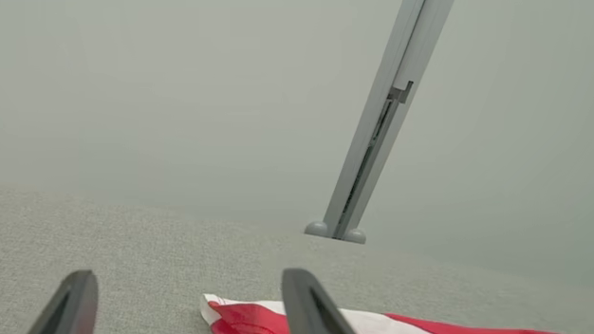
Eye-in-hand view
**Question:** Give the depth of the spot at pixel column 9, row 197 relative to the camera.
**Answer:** About 42.3 cm.

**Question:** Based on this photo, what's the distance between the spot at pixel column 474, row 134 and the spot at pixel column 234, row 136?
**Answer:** About 40.2 cm.

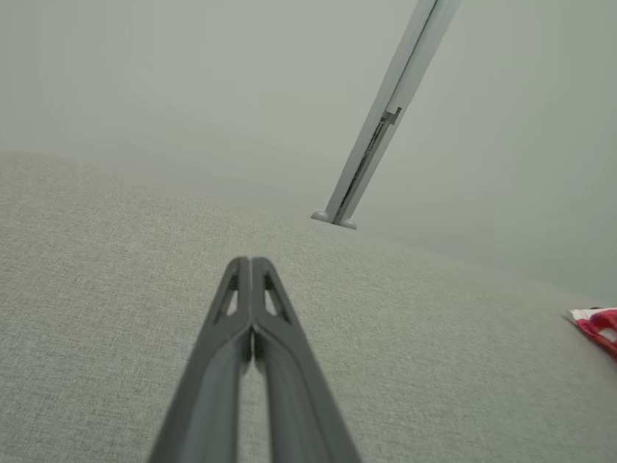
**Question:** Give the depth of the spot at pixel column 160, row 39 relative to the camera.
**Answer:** About 65.5 cm.

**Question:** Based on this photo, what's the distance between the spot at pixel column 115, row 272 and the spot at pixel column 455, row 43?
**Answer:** About 74.3 cm.

